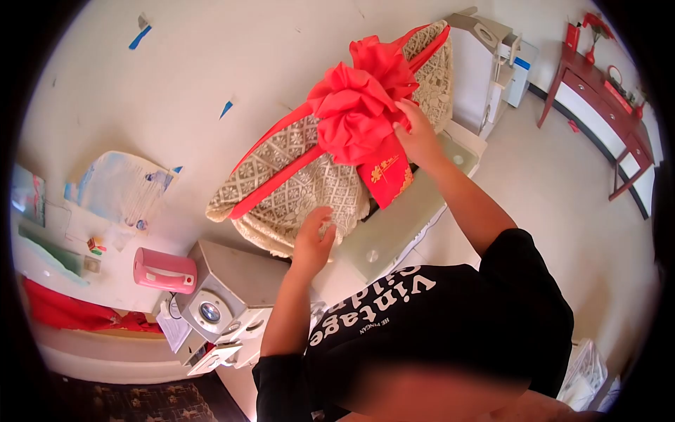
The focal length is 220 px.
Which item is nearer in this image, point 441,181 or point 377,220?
point 441,181

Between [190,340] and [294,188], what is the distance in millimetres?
828

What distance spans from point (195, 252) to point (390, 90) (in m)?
0.80

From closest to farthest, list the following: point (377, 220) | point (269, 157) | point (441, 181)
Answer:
point (441, 181)
point (269, 157)
point (377, 220)

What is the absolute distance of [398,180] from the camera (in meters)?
0.88

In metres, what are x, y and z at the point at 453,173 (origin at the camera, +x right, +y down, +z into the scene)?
(0.197, -0.071, 0.330)

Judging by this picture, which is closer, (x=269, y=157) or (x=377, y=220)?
(x=269, y=157)

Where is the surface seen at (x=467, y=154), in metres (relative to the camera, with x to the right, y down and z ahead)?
(0.646, -0.307, 0.922)

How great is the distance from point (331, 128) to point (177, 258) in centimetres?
65.3

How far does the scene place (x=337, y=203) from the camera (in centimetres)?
79.3

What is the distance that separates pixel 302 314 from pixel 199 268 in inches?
19.35

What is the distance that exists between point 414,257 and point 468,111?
3.393 ft

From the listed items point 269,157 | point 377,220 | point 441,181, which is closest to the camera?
point 441,181

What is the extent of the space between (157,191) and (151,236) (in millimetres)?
199

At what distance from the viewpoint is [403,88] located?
440mm

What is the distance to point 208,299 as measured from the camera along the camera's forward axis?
0.60 meters

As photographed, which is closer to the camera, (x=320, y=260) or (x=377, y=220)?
(x=320, y=260)

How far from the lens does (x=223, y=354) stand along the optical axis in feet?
2.24

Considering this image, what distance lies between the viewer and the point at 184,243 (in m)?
0.69

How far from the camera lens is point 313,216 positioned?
37.8cm

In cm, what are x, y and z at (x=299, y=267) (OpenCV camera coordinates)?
(-6.9, 9.0, 36.0)

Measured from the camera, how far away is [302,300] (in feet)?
1.21

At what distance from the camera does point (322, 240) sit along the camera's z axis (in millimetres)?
377
